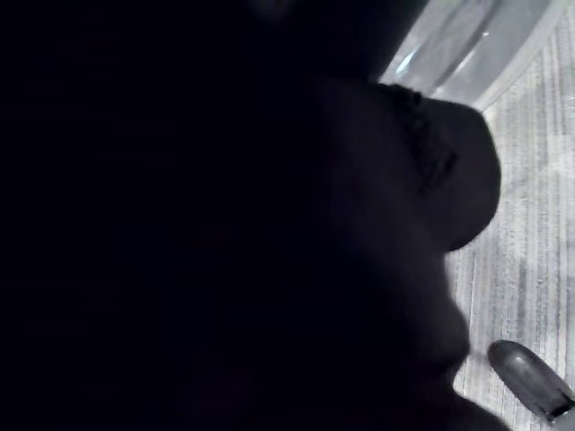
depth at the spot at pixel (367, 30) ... 8.6cm
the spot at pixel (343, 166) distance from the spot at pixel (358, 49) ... 4.2cm
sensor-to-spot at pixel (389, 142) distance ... 7.8cm
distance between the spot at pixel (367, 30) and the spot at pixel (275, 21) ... 3.0cm
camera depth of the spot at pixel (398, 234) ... 7.3cm
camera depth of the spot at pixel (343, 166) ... 7.2cm
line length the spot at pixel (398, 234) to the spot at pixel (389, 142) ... 2.6cm
